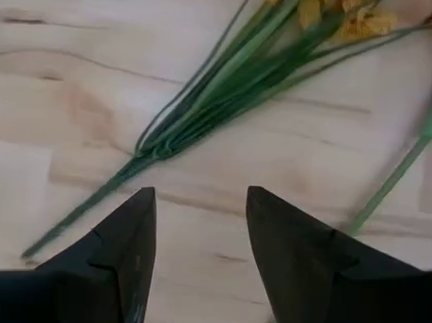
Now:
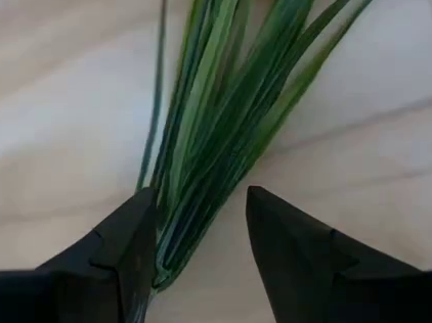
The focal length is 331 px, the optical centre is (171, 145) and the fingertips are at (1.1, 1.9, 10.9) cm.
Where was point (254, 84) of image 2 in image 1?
[271, 65]
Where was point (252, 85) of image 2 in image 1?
[270, 65]
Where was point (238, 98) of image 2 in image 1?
[257, 69]
